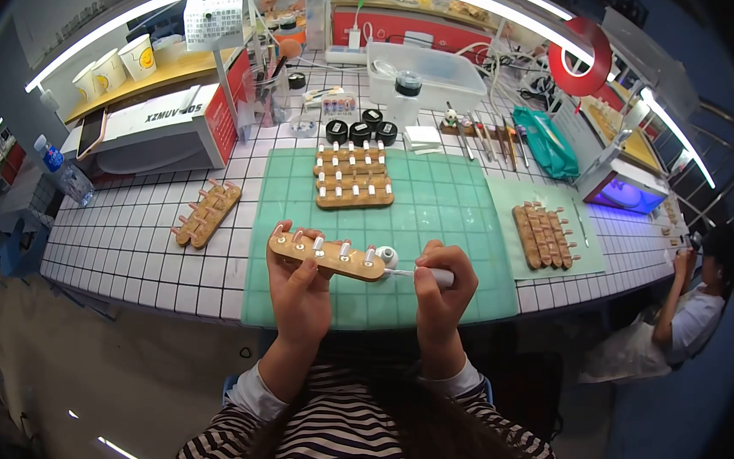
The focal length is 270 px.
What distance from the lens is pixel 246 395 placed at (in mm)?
295

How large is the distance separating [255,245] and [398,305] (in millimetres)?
213

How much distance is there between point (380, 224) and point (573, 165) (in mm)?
458

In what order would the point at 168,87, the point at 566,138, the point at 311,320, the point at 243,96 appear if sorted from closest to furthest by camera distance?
the point at 311,320 → the point at 168,87 → the point at 243,96 → the point at 566,138

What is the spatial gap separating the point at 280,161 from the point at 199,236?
18.2cm

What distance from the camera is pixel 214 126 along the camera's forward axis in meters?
0.339

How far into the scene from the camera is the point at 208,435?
7.25 inches

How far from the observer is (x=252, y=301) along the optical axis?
1.033 ft

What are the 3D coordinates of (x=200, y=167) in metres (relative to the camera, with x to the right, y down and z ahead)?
(-0.298, -0.113, 0.404)

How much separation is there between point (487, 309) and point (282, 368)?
0.285m

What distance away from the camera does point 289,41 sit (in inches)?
13.80

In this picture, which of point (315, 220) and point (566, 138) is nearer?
point (315, 220)

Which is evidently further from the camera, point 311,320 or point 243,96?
point 243,96

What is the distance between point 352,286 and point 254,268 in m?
0.135

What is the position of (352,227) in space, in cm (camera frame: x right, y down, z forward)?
(-2.1, -0.3, 38.0)

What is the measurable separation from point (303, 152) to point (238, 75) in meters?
0.205

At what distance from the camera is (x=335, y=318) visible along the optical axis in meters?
0.318

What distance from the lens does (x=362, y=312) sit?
32.8 centimetres

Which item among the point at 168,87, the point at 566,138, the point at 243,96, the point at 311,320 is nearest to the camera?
the point at 311,320

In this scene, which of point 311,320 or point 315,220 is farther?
point 315,220

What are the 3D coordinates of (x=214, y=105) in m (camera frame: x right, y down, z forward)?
(-0.230, -0.192, 0.327)

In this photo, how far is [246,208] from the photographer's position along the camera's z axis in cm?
38.0

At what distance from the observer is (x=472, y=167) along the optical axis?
0.463 m
